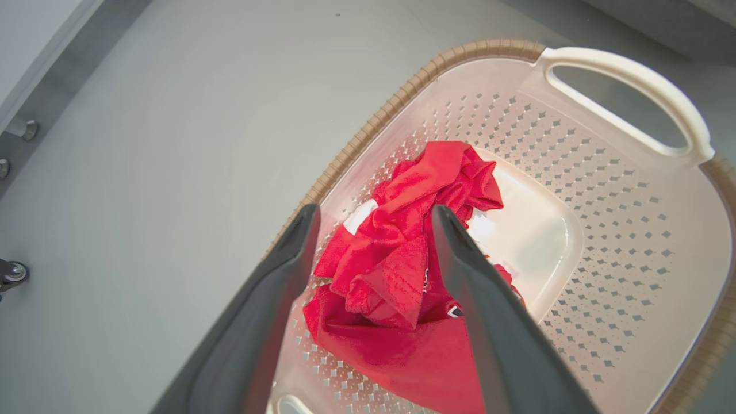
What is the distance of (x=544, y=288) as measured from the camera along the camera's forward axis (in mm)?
294

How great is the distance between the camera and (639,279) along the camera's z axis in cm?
21.2

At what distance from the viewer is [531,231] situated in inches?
11.92

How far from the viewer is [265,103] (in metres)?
0.388

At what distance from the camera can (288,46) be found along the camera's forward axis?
0.395 meters

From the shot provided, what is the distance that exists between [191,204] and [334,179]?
0.972ft

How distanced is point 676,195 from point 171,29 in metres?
0.652

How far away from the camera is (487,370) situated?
0.065 metres

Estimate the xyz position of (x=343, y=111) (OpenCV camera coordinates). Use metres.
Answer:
(-0.032, -0.113, 0.365)

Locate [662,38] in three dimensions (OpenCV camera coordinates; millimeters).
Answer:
(306, -167, 272)

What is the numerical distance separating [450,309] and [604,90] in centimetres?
30.9

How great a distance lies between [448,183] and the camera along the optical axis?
217mm

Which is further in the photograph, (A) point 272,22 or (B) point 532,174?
(A) point 272,22

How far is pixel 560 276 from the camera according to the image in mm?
291

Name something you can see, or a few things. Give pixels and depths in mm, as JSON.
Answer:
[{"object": "bunched clothing", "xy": [402, 259], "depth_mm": 205}, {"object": "basket", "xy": [610, 230], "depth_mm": 253}]

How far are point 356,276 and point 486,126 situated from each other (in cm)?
18.7

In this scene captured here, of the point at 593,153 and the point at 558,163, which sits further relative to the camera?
the point at 558,163

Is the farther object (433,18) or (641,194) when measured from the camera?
(433,18)
